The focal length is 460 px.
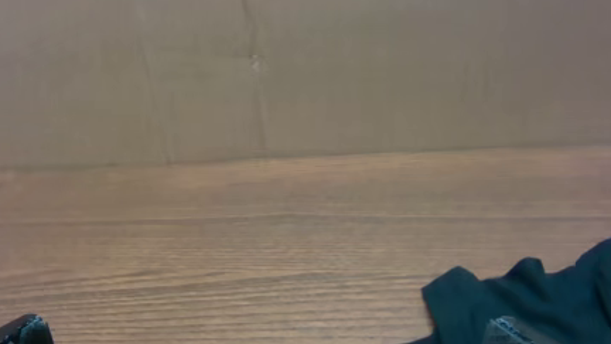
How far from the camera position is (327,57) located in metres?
0.59

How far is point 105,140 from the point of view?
674mm

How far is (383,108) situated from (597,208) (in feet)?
0.85

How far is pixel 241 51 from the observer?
597mm

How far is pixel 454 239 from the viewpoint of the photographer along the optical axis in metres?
0.44

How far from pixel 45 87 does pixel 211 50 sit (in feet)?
0.87

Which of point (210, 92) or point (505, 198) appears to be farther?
point (210, 92)

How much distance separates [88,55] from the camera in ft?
2.03

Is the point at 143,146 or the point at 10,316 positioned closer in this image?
the point at 10,316

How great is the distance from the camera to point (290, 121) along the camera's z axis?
0.63 meters

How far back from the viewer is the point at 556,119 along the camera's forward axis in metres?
0.59

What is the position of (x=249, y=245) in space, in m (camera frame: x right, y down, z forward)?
(-0.057, 0.074, 0.461)

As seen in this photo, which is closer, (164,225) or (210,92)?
(164,225)

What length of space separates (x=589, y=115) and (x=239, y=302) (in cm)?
48.5

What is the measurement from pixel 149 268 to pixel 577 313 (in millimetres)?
357

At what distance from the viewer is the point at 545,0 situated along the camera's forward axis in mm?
539

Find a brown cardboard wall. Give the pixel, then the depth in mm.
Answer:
[270, 34], 584 mm

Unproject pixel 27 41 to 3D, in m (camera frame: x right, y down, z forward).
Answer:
(-0.397, -0.186, 0.620)
